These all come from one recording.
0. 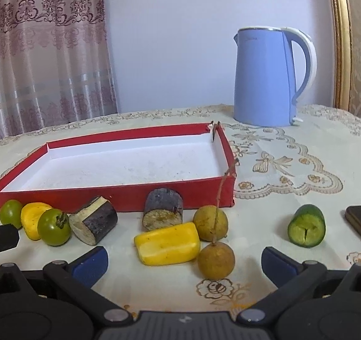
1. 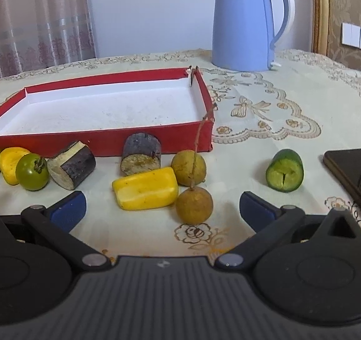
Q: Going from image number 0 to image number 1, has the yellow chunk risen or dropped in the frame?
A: risen
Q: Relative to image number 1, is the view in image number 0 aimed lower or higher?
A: higher
